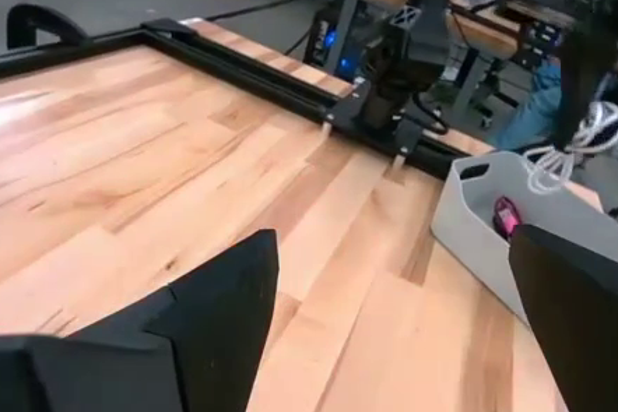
Looking through the camera, the white bin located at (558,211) is about 50.2 cm away.
The side offset from the fingertips to the white bin works out to 21.7 cm to the right.
